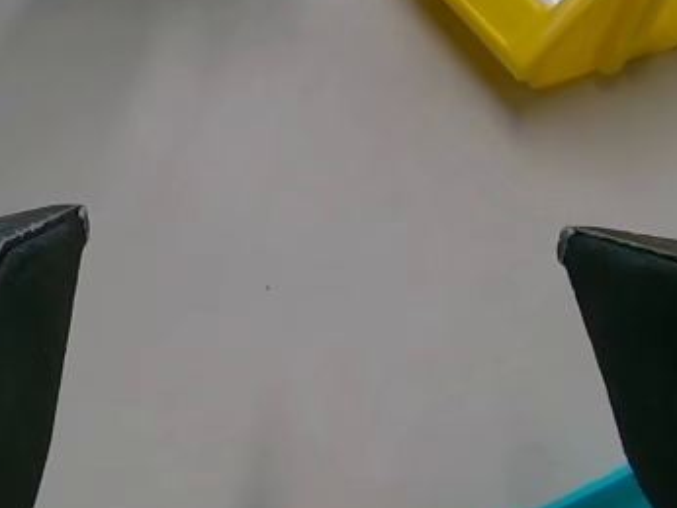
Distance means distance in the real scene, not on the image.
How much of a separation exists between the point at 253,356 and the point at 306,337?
0.02 metres

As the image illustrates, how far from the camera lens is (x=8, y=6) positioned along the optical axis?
329 millimetres

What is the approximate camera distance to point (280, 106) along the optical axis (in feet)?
1.00

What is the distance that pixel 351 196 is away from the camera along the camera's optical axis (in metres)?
0.28

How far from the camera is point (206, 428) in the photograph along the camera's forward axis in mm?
225

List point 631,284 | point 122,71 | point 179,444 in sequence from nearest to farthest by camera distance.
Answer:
point 631,284, point 179,444, point 122,71

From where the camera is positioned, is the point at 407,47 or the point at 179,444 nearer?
the point at 179,444

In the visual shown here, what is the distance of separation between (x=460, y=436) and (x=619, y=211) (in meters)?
0.11

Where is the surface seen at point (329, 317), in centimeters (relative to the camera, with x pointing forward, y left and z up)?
(25.2, 0.3, -2.0)

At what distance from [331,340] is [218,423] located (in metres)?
0.04

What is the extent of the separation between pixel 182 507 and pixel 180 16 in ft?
0.71

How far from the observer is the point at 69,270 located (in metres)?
0.09

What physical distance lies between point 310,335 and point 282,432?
3.4 centimetres

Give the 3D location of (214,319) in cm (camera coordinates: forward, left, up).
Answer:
(24.7, 4.0, -2.1)

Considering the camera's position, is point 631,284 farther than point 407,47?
No

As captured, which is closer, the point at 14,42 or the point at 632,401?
the point at 632,401

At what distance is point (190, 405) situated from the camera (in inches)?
8.99

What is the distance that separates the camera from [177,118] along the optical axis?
0.978 feet

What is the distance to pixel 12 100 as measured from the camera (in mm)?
295

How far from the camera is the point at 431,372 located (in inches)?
9.63

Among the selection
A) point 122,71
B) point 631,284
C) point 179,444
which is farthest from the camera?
point 122,71

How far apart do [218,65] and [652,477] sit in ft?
0.88

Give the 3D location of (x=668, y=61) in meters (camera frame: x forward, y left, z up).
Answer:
(0.339, -0.142, 0.084)
